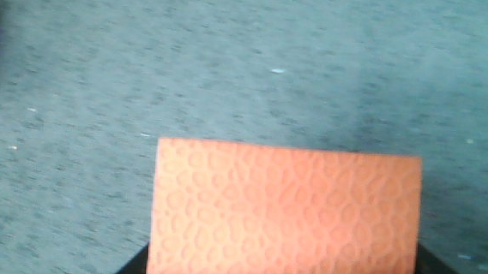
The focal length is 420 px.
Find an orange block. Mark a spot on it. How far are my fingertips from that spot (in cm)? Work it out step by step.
Where the fingertips would meet: pixel (279, 264), depth ~ 11.7 cm
Orange block: pixel (284, 247), depth ~ 8.7 cm
Ahead = object depth - fingertip depth = 8.7 - 11.7 = -3.0 cm
Right of the fingertips ~ 0.0 cm
Down from the fingertips ~ -1.1 cm
Distance = sqrt(ahead**2 + right**2 + down**2) = sqrt((-3.0)**2 + 0.0**2 + (-1.1)**2) = 3.2 cm
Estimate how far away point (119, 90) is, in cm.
26.5
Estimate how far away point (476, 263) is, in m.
0.207
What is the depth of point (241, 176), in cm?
9.1
